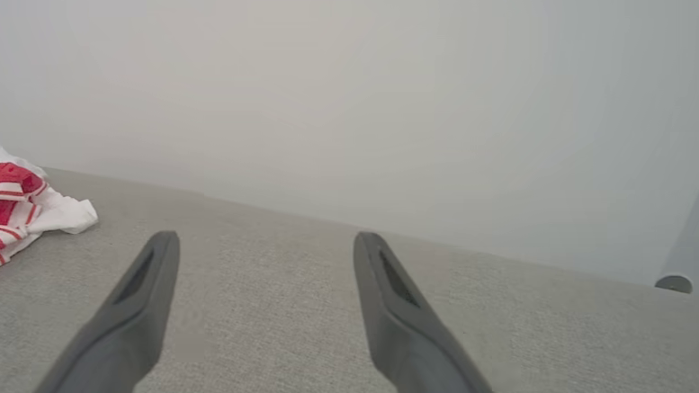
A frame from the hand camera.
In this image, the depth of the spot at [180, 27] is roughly 595 millimeters.
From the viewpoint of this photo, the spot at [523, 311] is 377 millimeters away.
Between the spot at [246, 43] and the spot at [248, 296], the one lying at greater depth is the spot at [246, 43].
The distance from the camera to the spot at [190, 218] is 440 millimeters.
